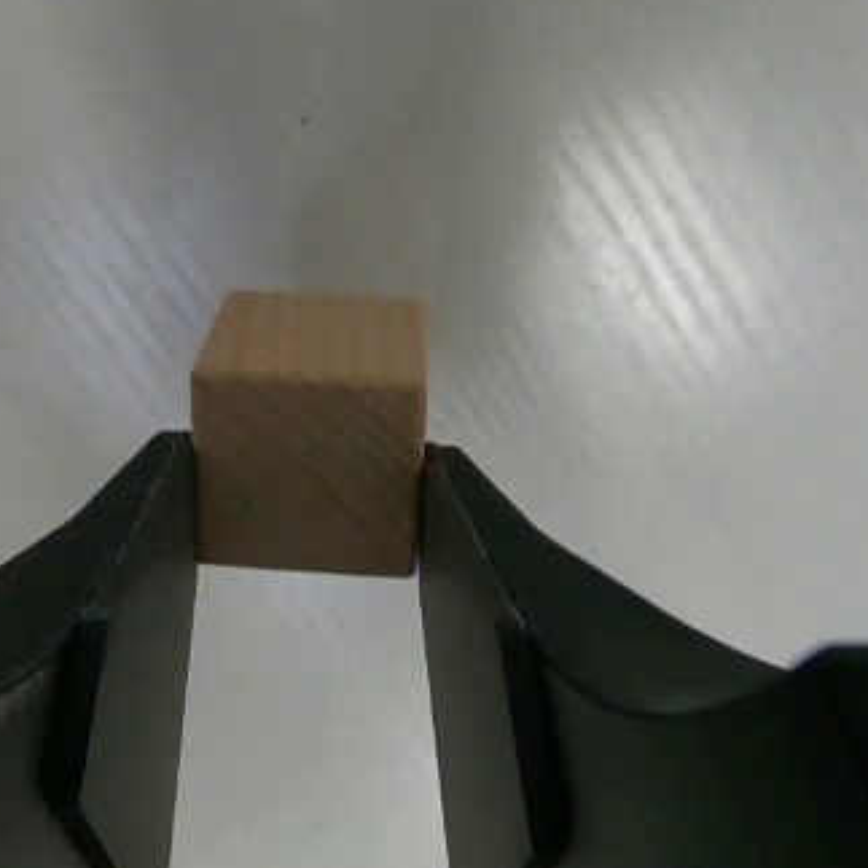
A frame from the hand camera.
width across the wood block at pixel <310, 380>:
3.0 centimetres
